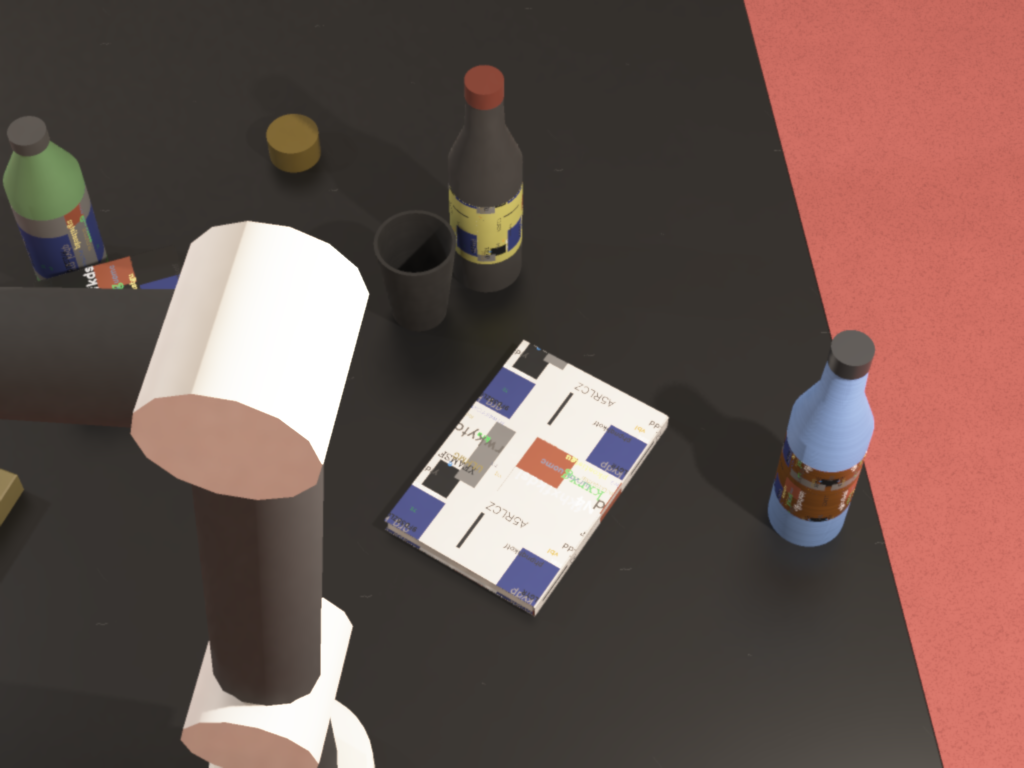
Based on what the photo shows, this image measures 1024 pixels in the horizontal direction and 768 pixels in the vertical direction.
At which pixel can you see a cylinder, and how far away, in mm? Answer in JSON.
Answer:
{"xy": [293, 143], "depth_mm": 1597}

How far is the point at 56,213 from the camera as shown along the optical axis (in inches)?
56.76

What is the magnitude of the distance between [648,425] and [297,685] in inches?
17.95

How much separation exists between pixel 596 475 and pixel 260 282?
0.653m

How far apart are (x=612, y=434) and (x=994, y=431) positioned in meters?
0.921

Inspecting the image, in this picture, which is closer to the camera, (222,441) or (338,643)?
(222,441)

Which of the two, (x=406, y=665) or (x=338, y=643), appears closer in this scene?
(x=338, y=643)

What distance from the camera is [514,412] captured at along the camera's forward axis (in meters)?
1.456

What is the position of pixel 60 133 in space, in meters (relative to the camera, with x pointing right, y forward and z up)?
(-0.409, 1.637, 0.227)

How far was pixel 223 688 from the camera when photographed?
110.3cm

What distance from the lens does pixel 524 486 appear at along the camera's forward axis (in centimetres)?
141.9

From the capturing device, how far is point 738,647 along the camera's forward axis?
53.57 inches

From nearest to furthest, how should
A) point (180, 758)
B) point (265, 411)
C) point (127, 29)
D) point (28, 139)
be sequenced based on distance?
point (265, 411), point (180, 758), point (28, 139), point (127, 29)

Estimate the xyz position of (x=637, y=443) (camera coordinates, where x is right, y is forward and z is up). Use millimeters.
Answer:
(100, 1441, -47)

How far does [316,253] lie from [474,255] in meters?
0.680

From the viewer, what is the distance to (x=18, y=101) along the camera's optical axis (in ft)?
5.438

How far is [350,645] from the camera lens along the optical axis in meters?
1.361

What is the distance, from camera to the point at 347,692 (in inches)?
52.75
